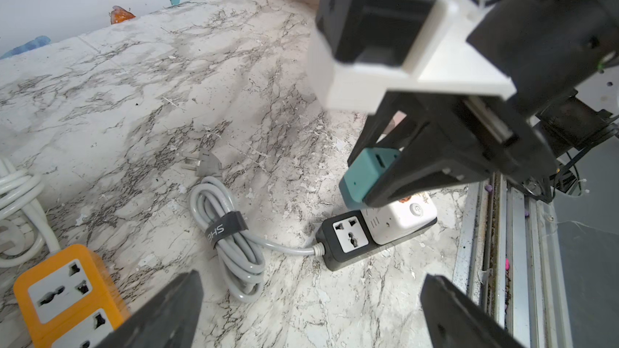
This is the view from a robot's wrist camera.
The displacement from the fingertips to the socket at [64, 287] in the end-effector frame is 206 mm to the left, 103 mm down and 71 mm forward.
